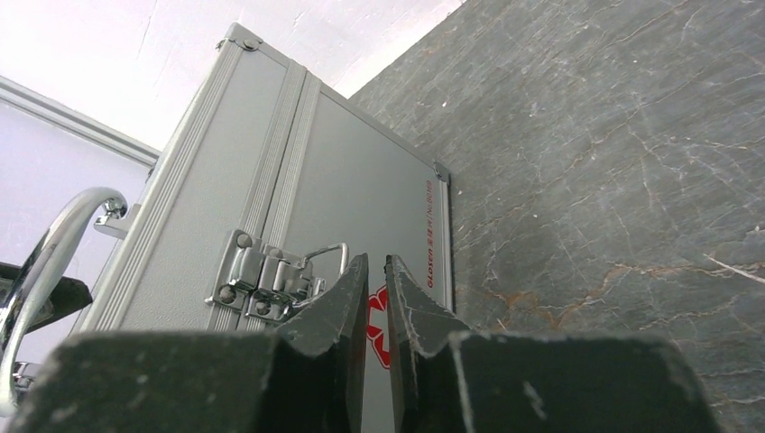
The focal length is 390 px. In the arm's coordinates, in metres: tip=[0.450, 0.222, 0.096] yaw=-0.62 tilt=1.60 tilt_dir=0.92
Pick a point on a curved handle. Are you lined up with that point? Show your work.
Curved handle: pixel (43, 268)
Where the gripper would land if lowered straight down: (502, 327)
Error right in the picture ~ -0.081 m
Error up in the picture ~ -0.005 m (measured in the arm's xy plane; from this camera angle, the point appears above the landing spot)
Picture right, in the arm's axes = (cos(yaw), sin(yaw)) = (cos(-0.62), sin(-0.62)) = (0.814, -0.581)
Picture up, in the arm's axes = (-sin(yaw), cos(yaw)) = (0.581, 0.814)
Move = error right * picture right + error up * picture up = -0.081 * (0.814, -0.581) + (-0.005) * (0.581, 0.814) = (-0.069, 0.043) m
Goal = tip + move = (0.450, 0.222) + (-0.069, 0.043) = (0.381, 0.265) m
Length of the move = sqrt((-0.069)**2 + 0.043**2) = 0.081 m
Lined up (within 0.02 m)? 0.081 >= 0.02, so no
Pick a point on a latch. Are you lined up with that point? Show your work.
Latch: pixel (266, 283)
Where the gripper would land if lowered straight down: (502, 327)
Error right in the picture ~ -0.026 m
Error up in the picture ~ -0.010 m (measured in the arm's xy plane; from this camera angle, the point appears above the landing spot)
Picture right, in the arm's axes = (cos(yaw), sin(yaw)) = (cos(-0.62), sin(-0.62)) = (0.814, -0.581)
Picture up, in the arm's axes = (-sin(yaw), cos(yaw)) = (0.581, 0.814)
Move = error right * picture right + error up * picture up = -0.026 * (0.814, -0.581) + (-0.010) * (0.581, 0.814) = (-0.027, 0.007) m
Goal = tip + move = (0.450, 0.222) + (-0.027, 0.007) = (0.423, 0.229) m
Length of the move = sqrt((-0.027)**2 + 0.007**2) = 0.028 m
Lined up (within 0.02 m)? 0.028 >= 0.02, so no
